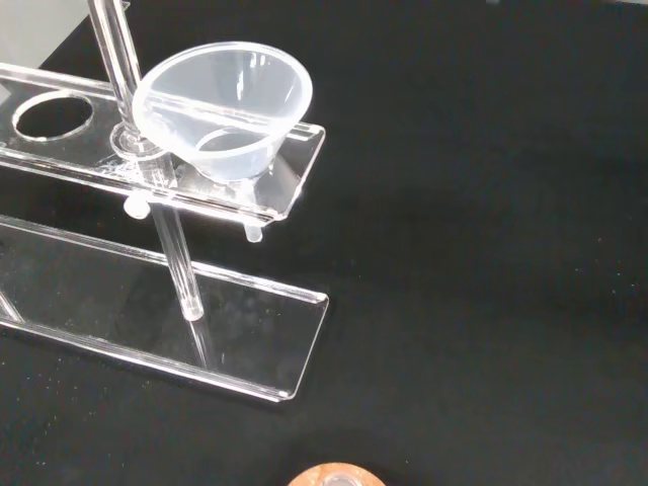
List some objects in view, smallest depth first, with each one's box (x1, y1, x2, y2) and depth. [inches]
clear plastic funnel: [133, 42, 313, 181]; 13.5 in
clear acrylic rack: [0, 0, 328, 401]; 19.4 in

